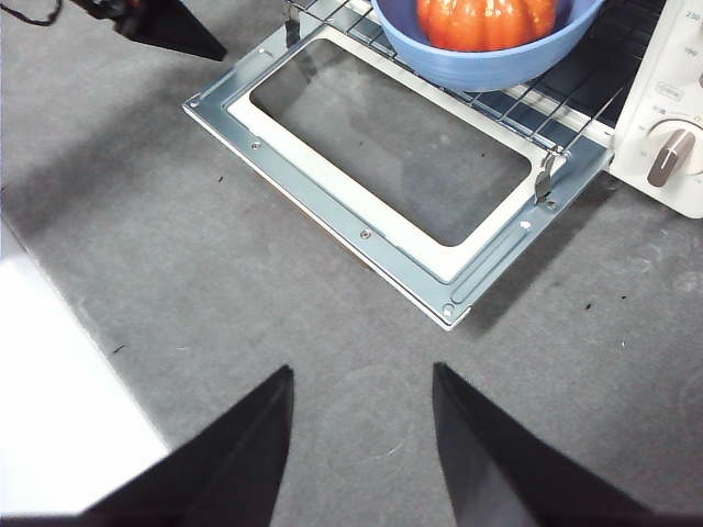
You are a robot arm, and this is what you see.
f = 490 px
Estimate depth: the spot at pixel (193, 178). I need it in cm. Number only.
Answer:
42.6
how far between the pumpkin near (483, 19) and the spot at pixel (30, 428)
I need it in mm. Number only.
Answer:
401
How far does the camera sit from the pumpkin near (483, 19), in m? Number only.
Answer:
0.281
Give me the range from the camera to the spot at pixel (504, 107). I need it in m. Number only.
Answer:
0.358
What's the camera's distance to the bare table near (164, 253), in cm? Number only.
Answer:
39.7
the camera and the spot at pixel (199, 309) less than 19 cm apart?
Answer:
No.
